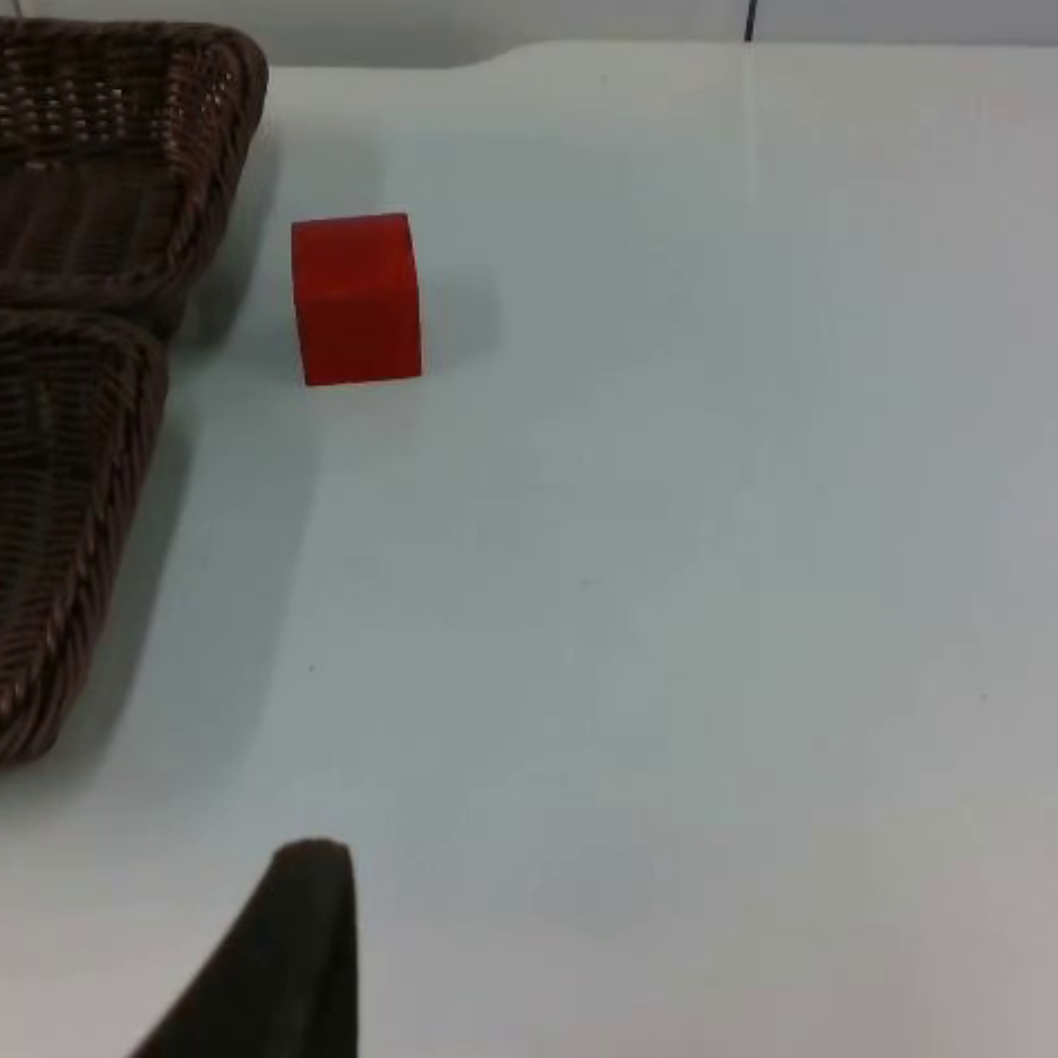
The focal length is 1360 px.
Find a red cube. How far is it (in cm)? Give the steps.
Pixel: (357, 299)
Edge pixels: (349, 219), (363, 382)
Apparent size = √((363 − 349)² + (382 − 219)²) = 164 px
Actual size ≈ 6.7 cm
Depth = focal length × actual size ÷ apparent size = 1360 × 6.7 ÷ 164 = 55.6 cm
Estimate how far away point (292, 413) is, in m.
0.565
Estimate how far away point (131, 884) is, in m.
0.430
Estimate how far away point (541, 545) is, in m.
0.512
